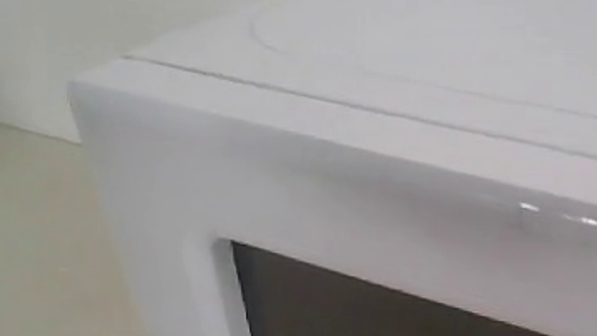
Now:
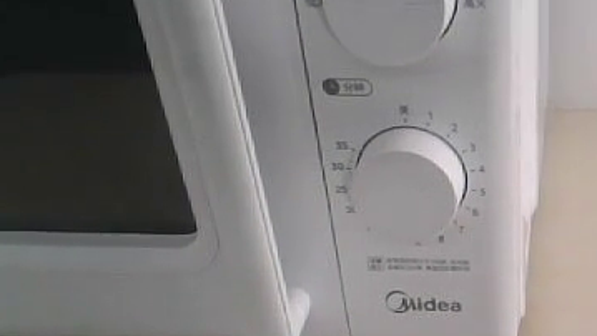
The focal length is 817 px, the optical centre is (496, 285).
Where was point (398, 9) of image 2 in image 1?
out of view
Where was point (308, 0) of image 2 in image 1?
out of view
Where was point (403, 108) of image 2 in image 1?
out of view
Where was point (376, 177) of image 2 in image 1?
out of view
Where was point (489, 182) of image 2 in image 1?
out of view
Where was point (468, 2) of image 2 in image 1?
out of view
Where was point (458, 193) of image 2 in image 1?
out of view
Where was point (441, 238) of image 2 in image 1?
out of view
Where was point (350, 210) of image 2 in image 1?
out of view
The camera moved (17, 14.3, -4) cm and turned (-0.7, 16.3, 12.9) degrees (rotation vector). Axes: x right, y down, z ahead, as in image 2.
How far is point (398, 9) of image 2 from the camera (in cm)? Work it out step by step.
In image 1: out of view, so can't triangulate
Depth by eye ≈ 28.5 cm
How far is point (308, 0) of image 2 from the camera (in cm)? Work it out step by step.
In image 1: out of view, so can't triangulate
Depth by eye ≈ 29.7 cm
